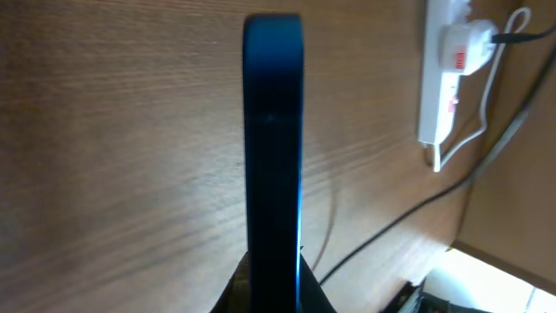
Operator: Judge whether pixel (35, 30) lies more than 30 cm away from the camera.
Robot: No.
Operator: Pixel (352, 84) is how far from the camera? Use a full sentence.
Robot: From the lens, pixel (352, 84) is about 26.7 cm away.
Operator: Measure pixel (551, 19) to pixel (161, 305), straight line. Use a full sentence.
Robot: The real-world distance between pixel (551, 19) and pixel (161, 305) is approximately 83.4 cm.
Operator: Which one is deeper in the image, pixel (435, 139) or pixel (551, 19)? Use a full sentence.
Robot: Out of pixel (551, 19) and pixel (435, 139), the one further from the camera is pixel (551, 19).
